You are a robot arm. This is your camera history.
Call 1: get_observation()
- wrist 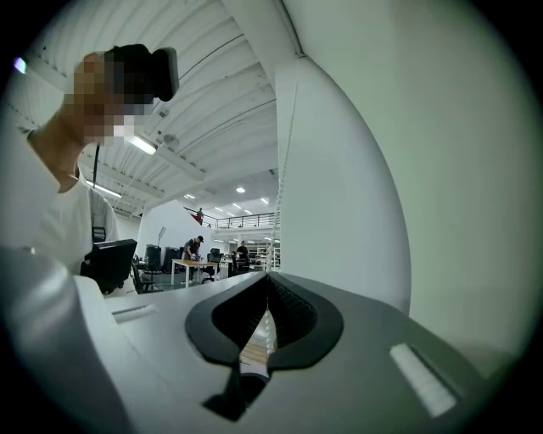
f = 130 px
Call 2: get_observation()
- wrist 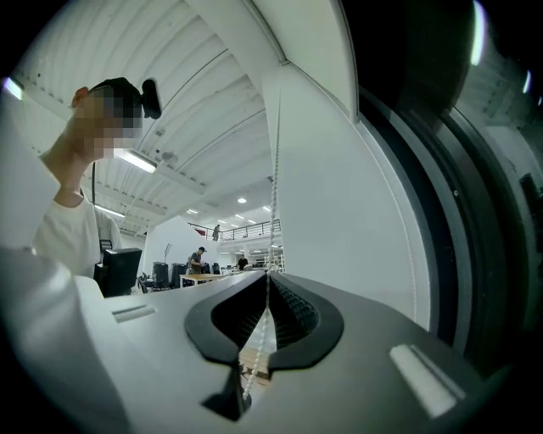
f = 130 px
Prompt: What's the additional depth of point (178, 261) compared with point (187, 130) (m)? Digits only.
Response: 2.34

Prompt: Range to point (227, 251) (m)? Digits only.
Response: 4.03

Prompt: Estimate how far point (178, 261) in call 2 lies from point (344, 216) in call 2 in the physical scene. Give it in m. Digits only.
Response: 4.91

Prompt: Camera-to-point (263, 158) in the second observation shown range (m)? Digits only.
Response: 1.82

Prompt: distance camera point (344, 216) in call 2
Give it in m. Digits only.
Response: 0.20

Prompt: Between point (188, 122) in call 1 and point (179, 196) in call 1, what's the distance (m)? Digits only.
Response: 1.92

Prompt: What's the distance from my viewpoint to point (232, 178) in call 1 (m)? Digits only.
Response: 2.04

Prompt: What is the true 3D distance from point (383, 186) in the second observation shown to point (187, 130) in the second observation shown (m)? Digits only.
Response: 1.82

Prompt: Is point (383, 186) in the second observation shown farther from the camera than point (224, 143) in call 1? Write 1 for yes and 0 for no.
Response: 0

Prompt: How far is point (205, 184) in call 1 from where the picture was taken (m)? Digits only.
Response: 2.17

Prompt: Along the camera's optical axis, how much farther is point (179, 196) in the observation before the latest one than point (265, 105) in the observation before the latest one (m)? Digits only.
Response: 1.48

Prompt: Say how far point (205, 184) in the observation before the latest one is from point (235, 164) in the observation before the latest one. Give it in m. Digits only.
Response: 0.72

